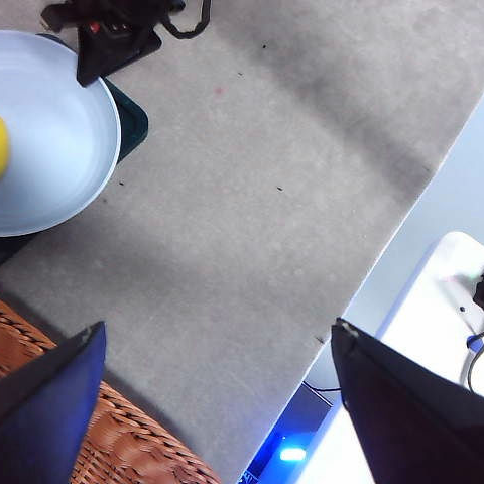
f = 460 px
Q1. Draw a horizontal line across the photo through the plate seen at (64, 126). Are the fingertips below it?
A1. Yes.

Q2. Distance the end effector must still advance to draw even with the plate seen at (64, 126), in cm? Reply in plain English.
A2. The along-axis distance from the fingertips to the plate works out to 36.9 centimeters.

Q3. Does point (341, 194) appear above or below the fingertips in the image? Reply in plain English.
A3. Point (341, 194) appears above the fingertips in the image.

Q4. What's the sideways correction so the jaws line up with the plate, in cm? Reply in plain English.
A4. The arm's lateral step to align the jaws with the plate is 15.8 centimeters to the left.

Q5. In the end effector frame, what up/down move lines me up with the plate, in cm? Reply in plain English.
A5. In the gripper's frame, the plate sits relative to its pointing line, up or down, at 1.9 centimeters up.

